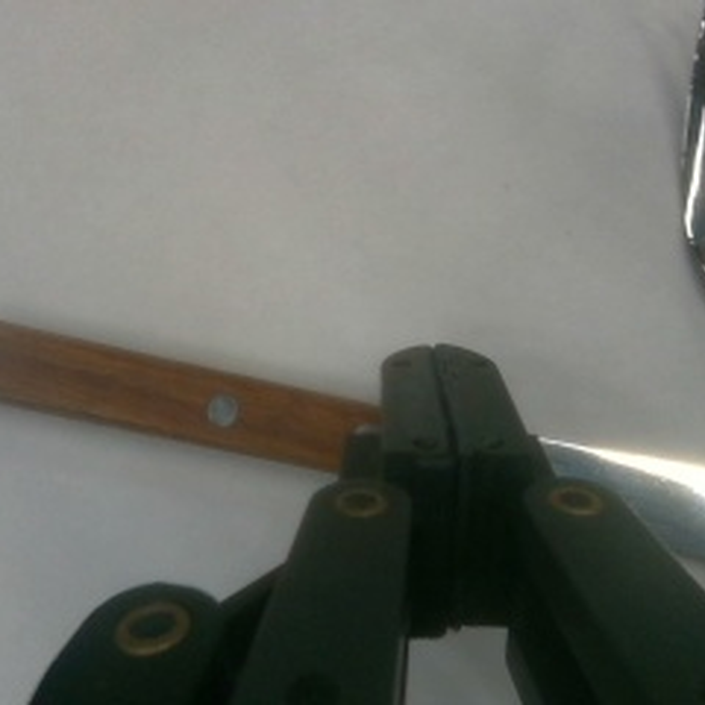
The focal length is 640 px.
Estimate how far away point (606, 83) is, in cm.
12.8
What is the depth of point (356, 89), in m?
0.135
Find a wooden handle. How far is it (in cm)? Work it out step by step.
Pixel: (10, 362)
Opposite edges: (149, 431), (165, 359)
Span in pixels = √((165 − 149)² + (431 − 359)²) = 74 px
True span ≈ 1.4 cm
Depth = focal length × true span ÷ span in pixels = 640 × 1.4 ÷ 74 = 12.1 cm
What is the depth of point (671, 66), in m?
0.126
